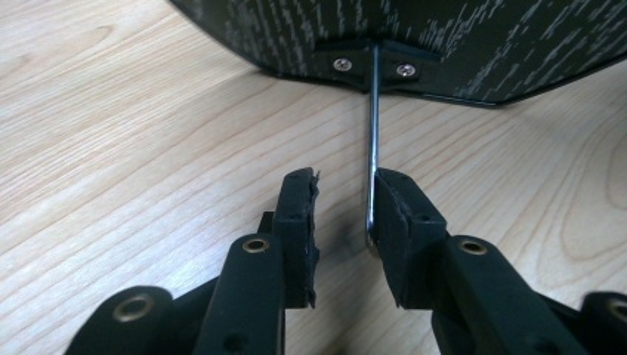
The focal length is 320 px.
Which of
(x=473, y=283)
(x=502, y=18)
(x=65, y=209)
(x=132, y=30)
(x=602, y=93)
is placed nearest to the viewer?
(x=473, y=283)

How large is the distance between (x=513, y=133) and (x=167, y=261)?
0.140m

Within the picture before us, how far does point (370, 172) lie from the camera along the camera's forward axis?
0.386 ft

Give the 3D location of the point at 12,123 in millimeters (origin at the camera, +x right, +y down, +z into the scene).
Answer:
(-132, -24, 139)

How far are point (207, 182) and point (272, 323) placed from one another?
8.2 centimetres

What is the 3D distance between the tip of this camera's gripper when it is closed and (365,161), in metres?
0.021

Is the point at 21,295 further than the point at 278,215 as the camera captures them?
Yes

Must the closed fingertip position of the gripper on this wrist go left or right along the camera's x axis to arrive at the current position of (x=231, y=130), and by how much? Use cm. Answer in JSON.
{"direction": "left", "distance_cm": 4.4}

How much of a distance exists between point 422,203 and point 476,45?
0.063 metres

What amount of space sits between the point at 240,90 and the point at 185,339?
111 millimetres

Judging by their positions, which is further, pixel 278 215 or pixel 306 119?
pixel 306 119

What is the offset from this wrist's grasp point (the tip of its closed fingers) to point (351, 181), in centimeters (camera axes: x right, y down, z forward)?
(0.4, -0.6, 0.7)

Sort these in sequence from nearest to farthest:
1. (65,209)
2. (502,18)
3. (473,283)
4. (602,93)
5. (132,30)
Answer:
(473,283), (502,18), (65,209), (602,93), (132,30)

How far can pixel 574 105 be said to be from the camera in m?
0.138

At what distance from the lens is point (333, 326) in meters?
0.095

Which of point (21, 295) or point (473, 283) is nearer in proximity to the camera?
point (473, 283)

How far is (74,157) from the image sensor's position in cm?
12.9

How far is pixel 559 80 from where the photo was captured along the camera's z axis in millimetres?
113

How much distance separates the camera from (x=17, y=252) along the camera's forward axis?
4.28 inches

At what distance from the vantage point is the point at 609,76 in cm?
14.7

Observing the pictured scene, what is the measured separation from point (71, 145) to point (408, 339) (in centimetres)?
14.7

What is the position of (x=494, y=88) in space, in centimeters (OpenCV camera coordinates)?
(7.0, -3.5, 12.4)

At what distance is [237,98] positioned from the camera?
0.144 metres

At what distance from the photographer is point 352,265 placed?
104mm

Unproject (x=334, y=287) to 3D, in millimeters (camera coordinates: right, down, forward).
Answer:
(7, 34, 101)

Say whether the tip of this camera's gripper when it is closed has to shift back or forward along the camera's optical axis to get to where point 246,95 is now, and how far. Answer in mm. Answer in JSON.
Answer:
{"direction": "forward", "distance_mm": 32}

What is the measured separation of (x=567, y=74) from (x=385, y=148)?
6.6 cm
